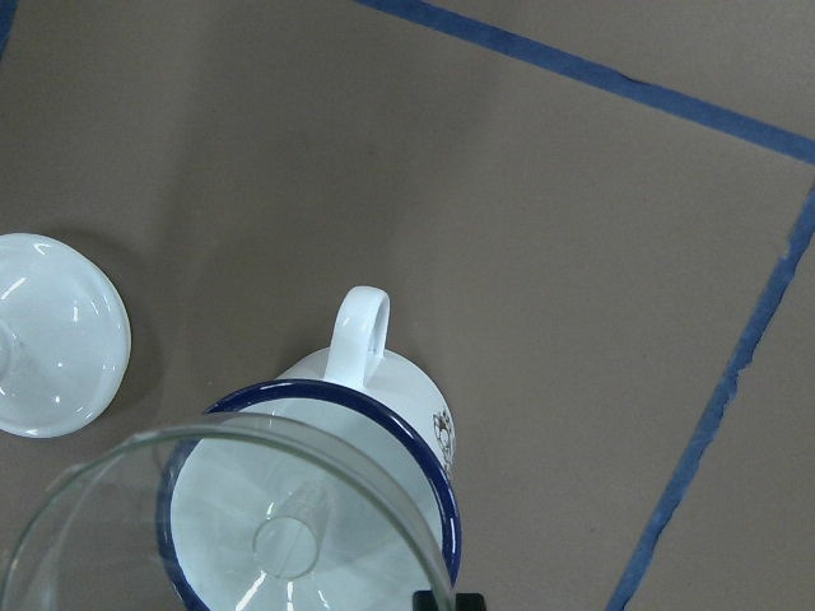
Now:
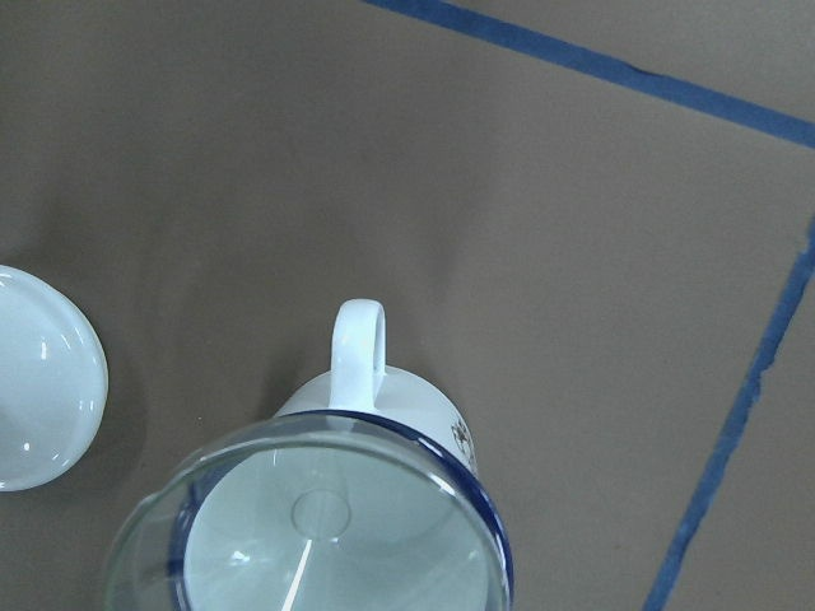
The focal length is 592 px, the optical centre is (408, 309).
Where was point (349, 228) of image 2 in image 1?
[353, 216]
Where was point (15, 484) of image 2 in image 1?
[45, 432]
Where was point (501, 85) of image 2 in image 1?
[498, 89]
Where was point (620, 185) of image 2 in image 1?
[607, 186]
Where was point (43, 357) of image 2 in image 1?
[75, 319]
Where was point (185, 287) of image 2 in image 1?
[203, 263]
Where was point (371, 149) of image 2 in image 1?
[376, 144]
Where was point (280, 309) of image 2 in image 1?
[287, 288]
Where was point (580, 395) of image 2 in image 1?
[561, 382]
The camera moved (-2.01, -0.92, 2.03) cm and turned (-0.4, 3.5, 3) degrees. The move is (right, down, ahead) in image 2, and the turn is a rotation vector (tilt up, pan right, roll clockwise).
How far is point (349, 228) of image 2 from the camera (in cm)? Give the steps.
Match in image 1: (353, 216)
Lens distortion: small
Without the rotation = (353, 216) rotated by (0.4, -3.5, -3) degrees = (311, 215)
Shift in x = 311 − 349 = -38 px
Pixels from centre = 311 − 408 = -97 px
Depth = (focal length × move right − pixels from centre × move ahead) ÷ shift = (592 × (-2.01) − (-97) × 2.03) ÷ (-38) = (-1189.92 − (-196.91)) ÷ (-38) = -993.01 ÷ (-38) = 26.1 cm
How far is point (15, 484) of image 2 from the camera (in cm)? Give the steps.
Match in image 1: (45, 432)
Lens distortion: small
Without the rotation = (45, 432) rotated by (0.4, -3.5, -3) degrees = (1, 453)
Shift in y = 453 − 484 = -31 px
Pixels from centre = 453 − 309 = 144 px
Depth = (focal length × move down − pixels from centre × move ahead) ÷ shift = (592 × (-0.92) − 144 × 2.03) ÷ (-31) = (-544.64 − 292.32) ÷ (-31) = -836.96 ÷ (-31) = 27.0 cm
